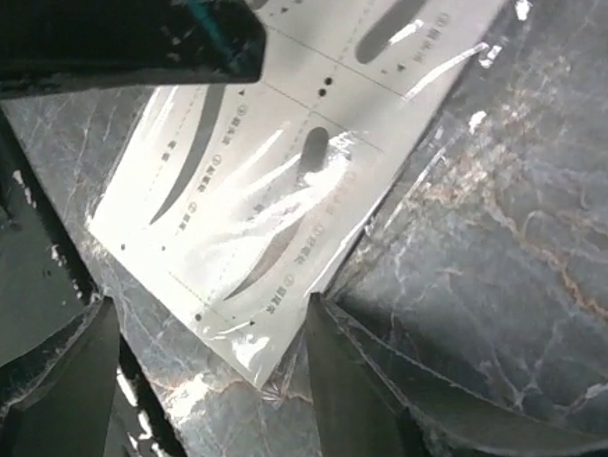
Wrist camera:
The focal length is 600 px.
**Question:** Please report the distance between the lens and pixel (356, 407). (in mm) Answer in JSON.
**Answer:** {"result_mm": 99}

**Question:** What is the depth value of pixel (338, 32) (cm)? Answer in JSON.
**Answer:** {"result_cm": 15.4}

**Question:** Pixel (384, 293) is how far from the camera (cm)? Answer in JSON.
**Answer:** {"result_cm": 14.7}

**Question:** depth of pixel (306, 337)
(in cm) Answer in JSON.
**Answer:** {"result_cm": 15.4}

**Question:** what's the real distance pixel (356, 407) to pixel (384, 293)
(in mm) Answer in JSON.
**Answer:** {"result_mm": 51}

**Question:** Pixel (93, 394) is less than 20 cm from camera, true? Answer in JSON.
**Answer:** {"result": true}

